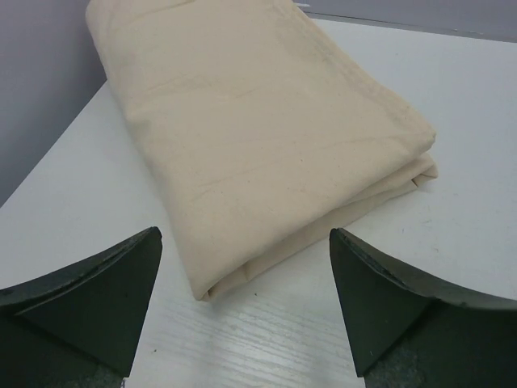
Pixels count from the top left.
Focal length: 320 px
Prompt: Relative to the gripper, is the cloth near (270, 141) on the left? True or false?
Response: false

